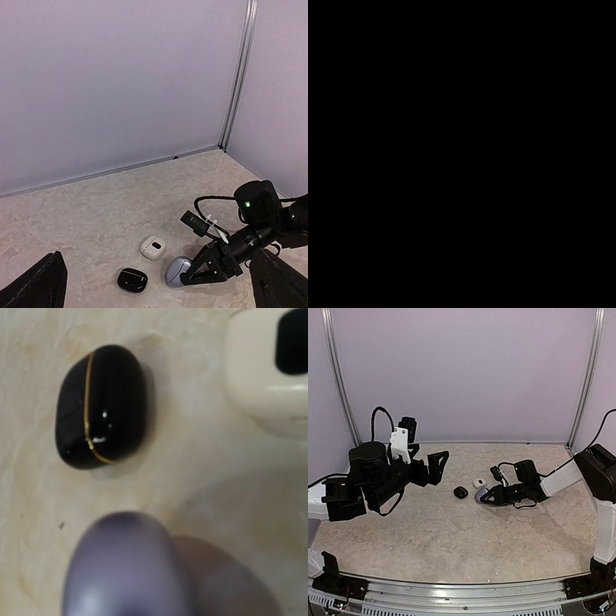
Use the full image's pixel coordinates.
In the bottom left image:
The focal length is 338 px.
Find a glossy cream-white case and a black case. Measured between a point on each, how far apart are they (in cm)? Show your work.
Glossy cream-white case: pixel (288, 364), depth: about 7.6 cm
Black case: pixel (101, 407), depth: about 12.8 cm
Offset in the image plane: about 4.9 cm
Depth offset = 12.8 - 7.6 = 5.2 cm
Total distance = sqrt(offset in the image plane^2 + depth offset^2) = sqrt(4.9^2 + 5.2^2) = 7.1 cm
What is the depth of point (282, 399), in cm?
7.8
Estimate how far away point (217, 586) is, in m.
0.098
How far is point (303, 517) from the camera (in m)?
0.085
